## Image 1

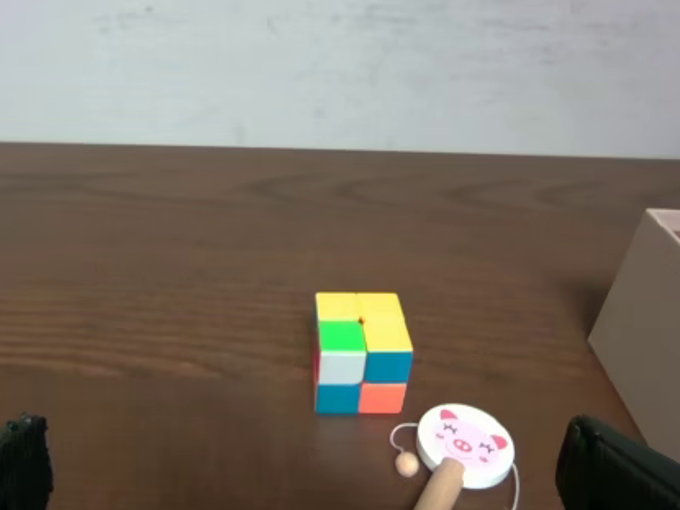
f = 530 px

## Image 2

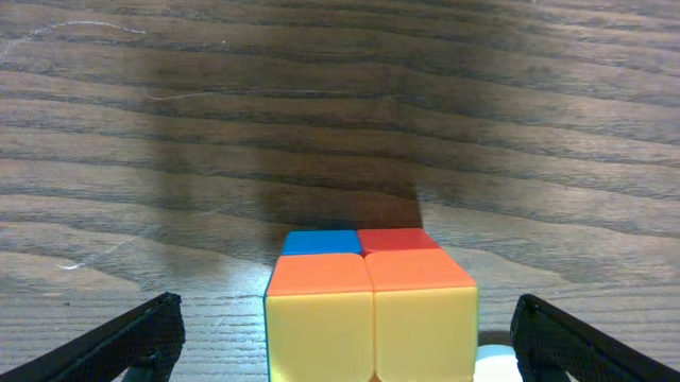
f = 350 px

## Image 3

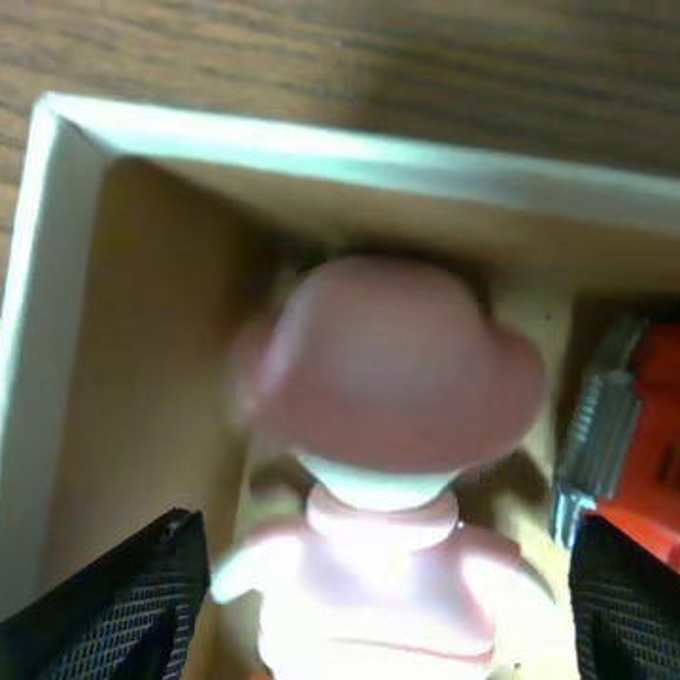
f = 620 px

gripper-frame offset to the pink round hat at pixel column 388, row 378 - 0 in right, 1 in up, 1 in forward
